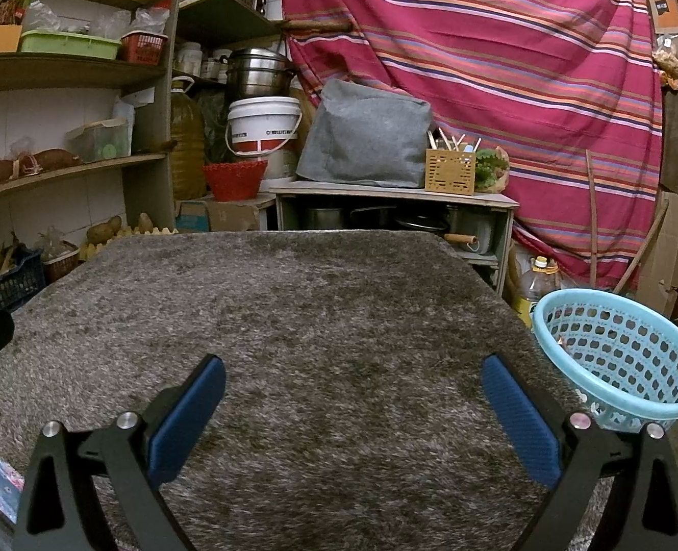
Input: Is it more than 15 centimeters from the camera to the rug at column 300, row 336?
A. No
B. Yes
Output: B.
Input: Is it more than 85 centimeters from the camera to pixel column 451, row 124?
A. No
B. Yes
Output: B.
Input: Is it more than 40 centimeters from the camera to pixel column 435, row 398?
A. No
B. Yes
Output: A.
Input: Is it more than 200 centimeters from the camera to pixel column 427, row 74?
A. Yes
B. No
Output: B.
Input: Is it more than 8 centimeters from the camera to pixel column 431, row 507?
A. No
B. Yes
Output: B.
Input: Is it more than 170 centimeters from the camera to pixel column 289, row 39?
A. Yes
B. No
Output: B.
